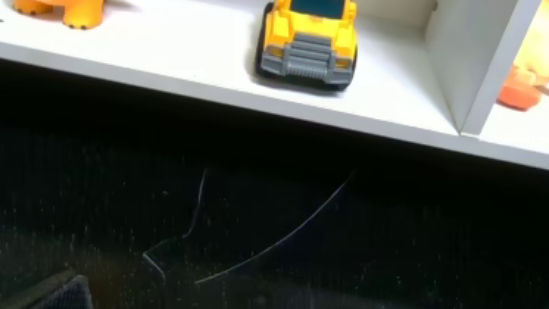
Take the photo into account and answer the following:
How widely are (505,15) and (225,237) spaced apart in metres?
0.221

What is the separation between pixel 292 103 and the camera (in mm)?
299

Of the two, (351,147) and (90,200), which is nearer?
(90,200)

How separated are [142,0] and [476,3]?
255 mm

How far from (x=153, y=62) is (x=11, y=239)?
0.455ft

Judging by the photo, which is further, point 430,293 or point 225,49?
point 225,49

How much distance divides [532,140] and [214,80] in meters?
0.214

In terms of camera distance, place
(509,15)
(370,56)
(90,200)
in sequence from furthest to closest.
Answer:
1. (370,56)
2. (90,200)
3. (509,15)

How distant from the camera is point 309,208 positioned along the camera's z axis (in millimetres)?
364

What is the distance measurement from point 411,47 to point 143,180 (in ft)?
0.803

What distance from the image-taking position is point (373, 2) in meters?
0.440

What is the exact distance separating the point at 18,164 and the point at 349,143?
10.87 inches

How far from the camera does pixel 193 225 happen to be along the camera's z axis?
32.7 cm

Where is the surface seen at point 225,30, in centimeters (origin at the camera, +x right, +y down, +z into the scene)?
(-3.7, -9.5, 36.9)

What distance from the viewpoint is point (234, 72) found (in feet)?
1.039

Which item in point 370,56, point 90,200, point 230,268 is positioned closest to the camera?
point 230,268

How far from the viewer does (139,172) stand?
1.193ft

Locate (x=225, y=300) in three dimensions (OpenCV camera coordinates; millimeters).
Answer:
(-28, 86, 281)

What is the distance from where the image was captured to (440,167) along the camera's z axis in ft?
1.459

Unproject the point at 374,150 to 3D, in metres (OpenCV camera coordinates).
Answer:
(0.095, -0.003, 0.448)

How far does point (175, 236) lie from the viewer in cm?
31.6

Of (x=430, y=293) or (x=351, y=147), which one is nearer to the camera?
(x=430, y=293)

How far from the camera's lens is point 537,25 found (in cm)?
33.9
